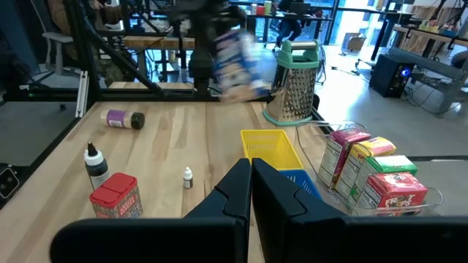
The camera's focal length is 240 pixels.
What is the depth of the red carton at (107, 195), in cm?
35.8
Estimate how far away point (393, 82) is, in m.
3.027
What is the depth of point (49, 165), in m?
0.520
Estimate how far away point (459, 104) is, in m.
3.072
